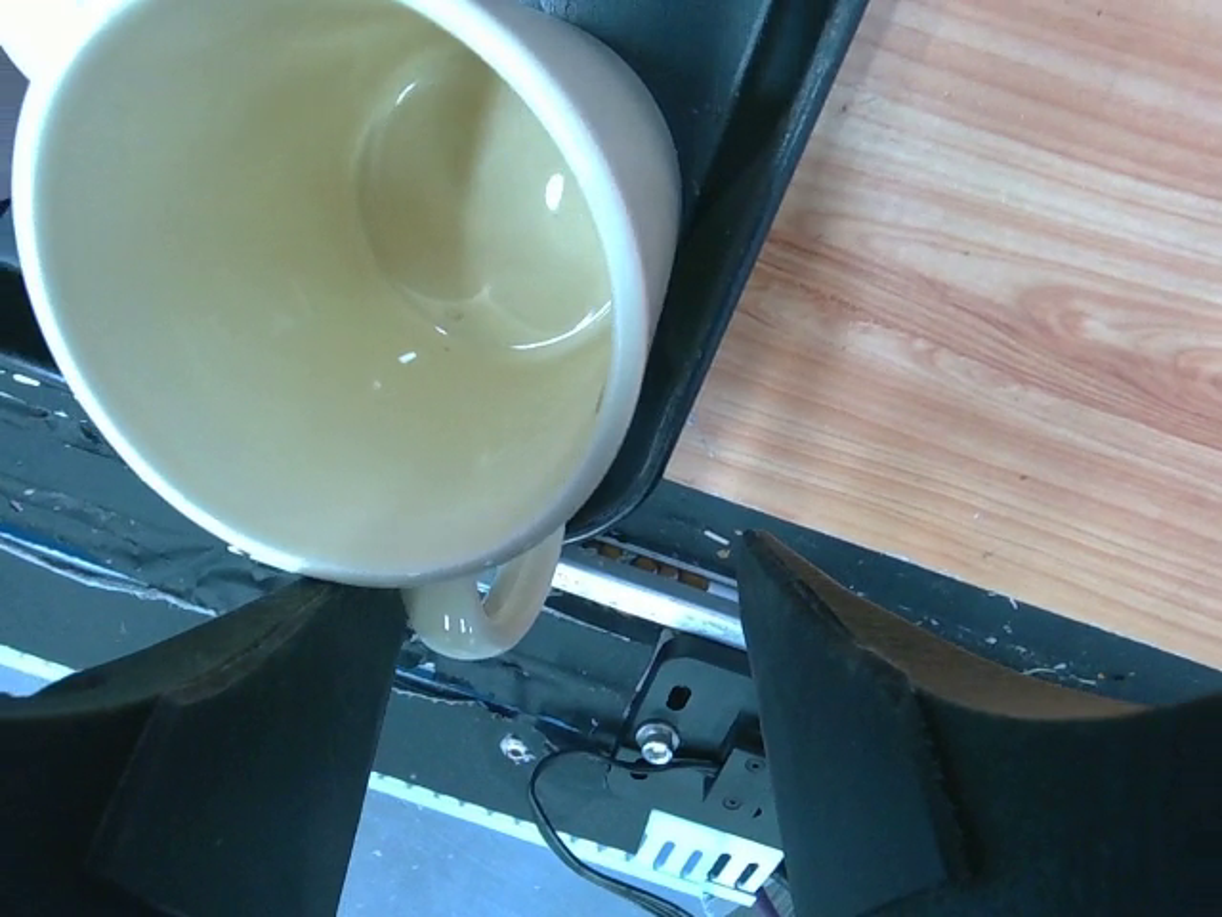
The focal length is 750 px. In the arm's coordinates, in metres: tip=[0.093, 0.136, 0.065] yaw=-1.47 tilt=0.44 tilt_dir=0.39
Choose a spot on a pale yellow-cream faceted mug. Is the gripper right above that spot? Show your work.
Pale yellow-cream faceted mug: pixel (346, 247)
Going straight down, the gripper lands at: (598, 469)
Offset right in the image ≈ -0.055 m
Offset up in the image ≈ 0.053 m
Image right, in the arm's axes = (cos(yaw), sin(yaw)) = (cos(-1.47), sin(-1.47)) = (0.101, -0.995)
Image up, in the arm's axes = (-sin(yaw), cos(yaw)) = (0.995, 0.101)
Move = offset right * image right + offset up * image up = -0.055 * (0.101, -0.995) + 0.053 * (0.995, 0.101) = (0.047, 0.060) m
Goal = tip + move = (0.093, 0.136) + (0.047, 0.060) = (0.140, 0.196) m
Distance to move = sqrt(0.047^2 + 0.060^2) = 0.076 m
Lined up (within 0.02 m)? 0.076 >= 0.02, so no
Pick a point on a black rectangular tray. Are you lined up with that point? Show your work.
Black rectangular tray: pixel (739, 71)
Going straight down, the gripper lands at: (598, 469)
Offset right in the image ≈ 0.028 m
Offset up in the image ≈ 0.088 m
Image right, in the arm's axes = (cos(yaw), sin(yaw)) = (cos(-1.47), sin(-1.47)) = (0.101, -0.995)
Image up, in the arm's axes = (-sin(yaw), cos(yaw)) = (0.995, 0.101)
Move = offset right * image right + offset up * image up = 0.028 * (0.101, -0.995) + 0.088 * (0.995, 0.101) = (0.090, -0.019) m
Goal = tip + move = (0.093, 0.136) + (0.090, -0.019) = (0.183, 0.117) m
Distance to move = sqrt(0.090^2 + (-0.019)^2) = 0.092 m
Lined up (within 0.02 m)? 0.092 >= 0.02, so no
